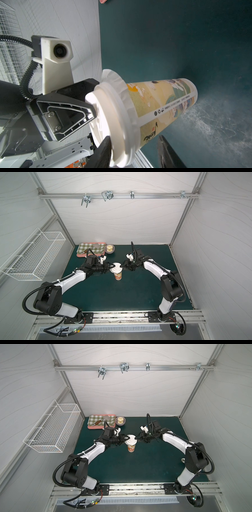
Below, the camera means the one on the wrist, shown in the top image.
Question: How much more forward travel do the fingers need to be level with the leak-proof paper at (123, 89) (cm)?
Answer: About 2.5 centimeters, forward only.

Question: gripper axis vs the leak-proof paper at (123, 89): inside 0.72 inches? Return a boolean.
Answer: false

